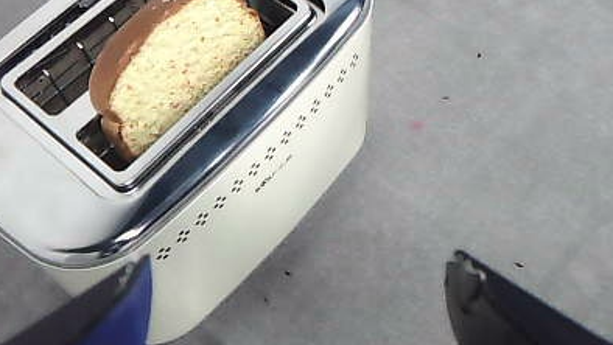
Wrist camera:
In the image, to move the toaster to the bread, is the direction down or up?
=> up
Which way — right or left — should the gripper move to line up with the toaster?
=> left
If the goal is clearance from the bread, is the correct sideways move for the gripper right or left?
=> right
